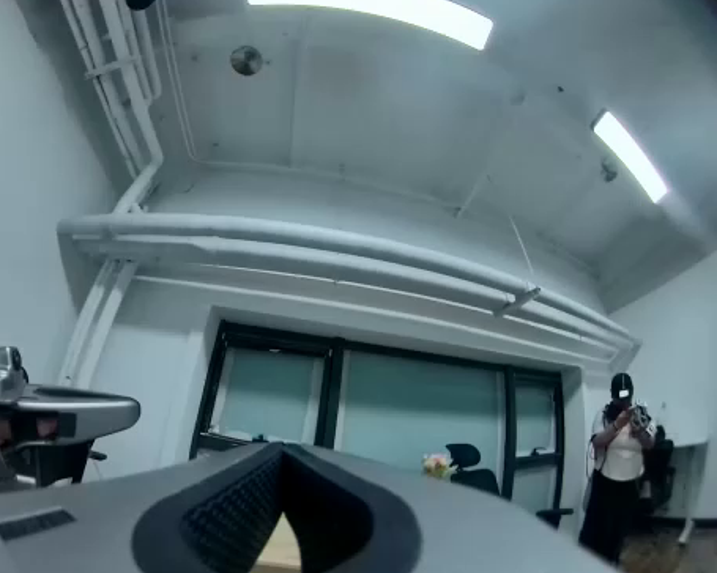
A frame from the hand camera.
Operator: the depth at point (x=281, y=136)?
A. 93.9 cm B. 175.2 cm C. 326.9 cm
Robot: B
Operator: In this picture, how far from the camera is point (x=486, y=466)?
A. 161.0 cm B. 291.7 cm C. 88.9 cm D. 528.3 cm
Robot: A
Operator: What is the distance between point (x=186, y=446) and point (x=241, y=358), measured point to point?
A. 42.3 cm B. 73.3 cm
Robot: B
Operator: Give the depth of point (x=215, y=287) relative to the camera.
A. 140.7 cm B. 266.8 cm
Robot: A
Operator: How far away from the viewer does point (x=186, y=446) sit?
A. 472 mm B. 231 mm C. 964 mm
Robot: C
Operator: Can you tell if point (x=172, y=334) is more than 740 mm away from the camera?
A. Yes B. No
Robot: A
